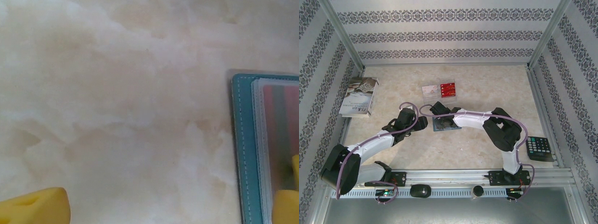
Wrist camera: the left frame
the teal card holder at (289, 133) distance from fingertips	0.12 meters.
